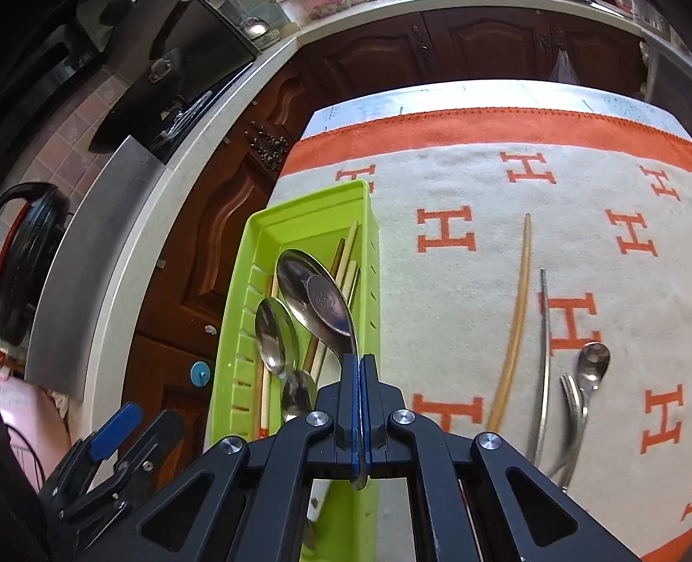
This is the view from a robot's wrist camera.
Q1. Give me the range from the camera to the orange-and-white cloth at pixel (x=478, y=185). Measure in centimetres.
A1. 21.4

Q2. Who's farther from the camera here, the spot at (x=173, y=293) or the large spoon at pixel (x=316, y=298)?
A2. spot at (x=173, y=293)

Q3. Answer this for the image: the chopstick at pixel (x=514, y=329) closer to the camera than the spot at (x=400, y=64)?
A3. Yes

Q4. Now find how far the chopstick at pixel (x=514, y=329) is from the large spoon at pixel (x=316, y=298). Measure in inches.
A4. 5.0

